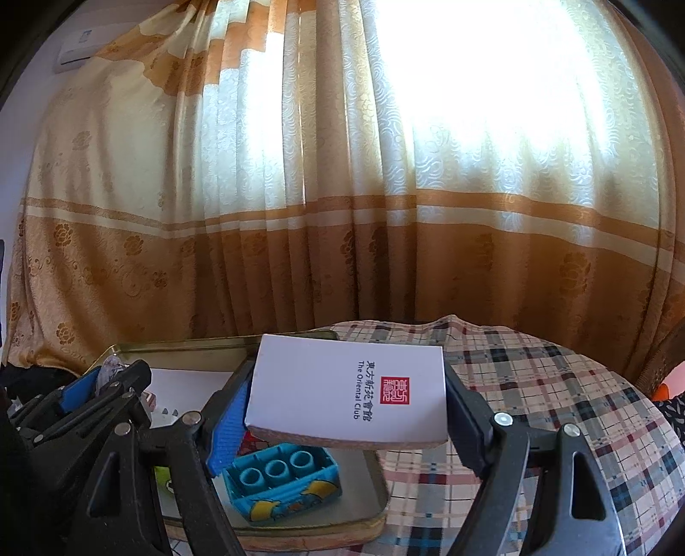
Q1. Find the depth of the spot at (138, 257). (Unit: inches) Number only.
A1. 30.6

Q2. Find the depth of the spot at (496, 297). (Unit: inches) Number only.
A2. 17.2

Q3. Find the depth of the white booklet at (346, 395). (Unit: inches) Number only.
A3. 3.6

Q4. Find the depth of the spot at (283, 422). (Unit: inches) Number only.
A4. 3.3

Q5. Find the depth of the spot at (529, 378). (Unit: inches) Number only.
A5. 8.9

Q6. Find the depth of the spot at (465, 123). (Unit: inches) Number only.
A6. 15.7

